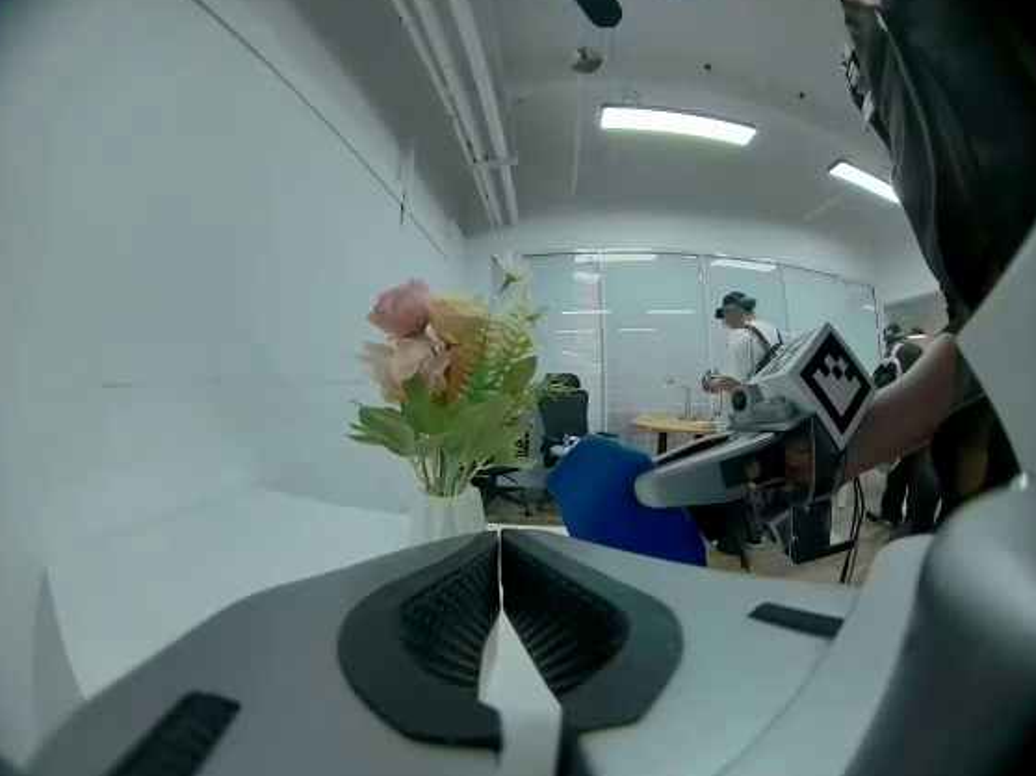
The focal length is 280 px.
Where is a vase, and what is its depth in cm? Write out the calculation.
Position in the image: (437, 520)
Endpoints: (410, 519), (484, 510)
Span in pixels = √((484 - 410)² + (519 - 510)²) = 75 px
Physical span ≈ 5.0 cm
Distance = focal length · physical span / span in pixels = 280 · 5.0 / 75 = 18.7 cm
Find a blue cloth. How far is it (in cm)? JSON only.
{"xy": [606, 504], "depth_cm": 16.4}
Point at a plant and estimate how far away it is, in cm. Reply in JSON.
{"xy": [453, 368], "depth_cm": 16.8}
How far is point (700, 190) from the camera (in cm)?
220.8
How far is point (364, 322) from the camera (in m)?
1.236
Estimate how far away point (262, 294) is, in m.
0.696
